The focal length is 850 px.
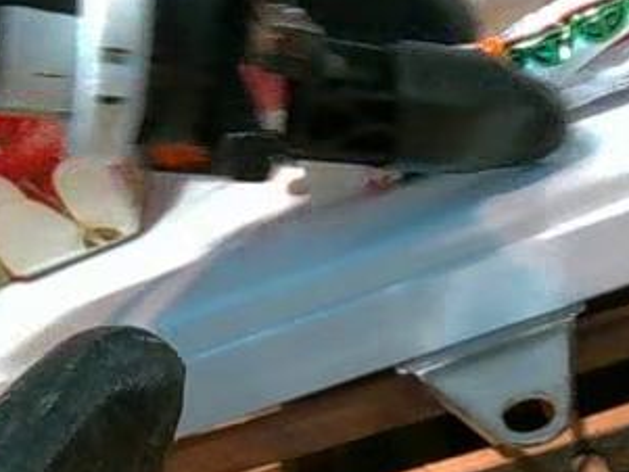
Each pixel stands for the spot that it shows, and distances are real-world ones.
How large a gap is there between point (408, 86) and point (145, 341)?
0.345ft

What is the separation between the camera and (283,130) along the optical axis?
0.18 m

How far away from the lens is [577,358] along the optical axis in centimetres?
19.9

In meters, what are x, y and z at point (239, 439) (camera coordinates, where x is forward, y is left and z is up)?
(0.210, 0.019, -0.052)

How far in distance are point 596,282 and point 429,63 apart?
0.212ft

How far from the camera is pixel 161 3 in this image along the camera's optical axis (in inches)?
6.38

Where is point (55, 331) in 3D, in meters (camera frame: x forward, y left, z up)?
(0.219, 0.066, -0.025)

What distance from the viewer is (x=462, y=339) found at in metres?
0.20

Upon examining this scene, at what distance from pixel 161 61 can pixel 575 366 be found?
115 millimetres

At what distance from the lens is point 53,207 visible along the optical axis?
0.826ft

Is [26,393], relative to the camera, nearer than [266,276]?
Yes

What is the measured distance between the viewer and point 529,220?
0.628 ft

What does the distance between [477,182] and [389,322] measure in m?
0.04

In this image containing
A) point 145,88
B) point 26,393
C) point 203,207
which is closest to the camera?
point 26,393

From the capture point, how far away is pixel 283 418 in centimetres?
20.9

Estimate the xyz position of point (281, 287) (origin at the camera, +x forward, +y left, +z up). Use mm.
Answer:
(200, 7, -12)

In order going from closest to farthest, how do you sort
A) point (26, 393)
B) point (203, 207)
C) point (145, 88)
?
1. point (26, 393)
2. point (145, 88)
3. point (203, 207)

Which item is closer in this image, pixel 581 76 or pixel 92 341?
pixel 92 341

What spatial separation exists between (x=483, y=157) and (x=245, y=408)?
83 mm

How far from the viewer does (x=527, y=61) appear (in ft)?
0.72

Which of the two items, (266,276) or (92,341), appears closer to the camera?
(92,341)

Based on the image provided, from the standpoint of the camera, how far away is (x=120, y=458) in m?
0.08

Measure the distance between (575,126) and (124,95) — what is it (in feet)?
0.36
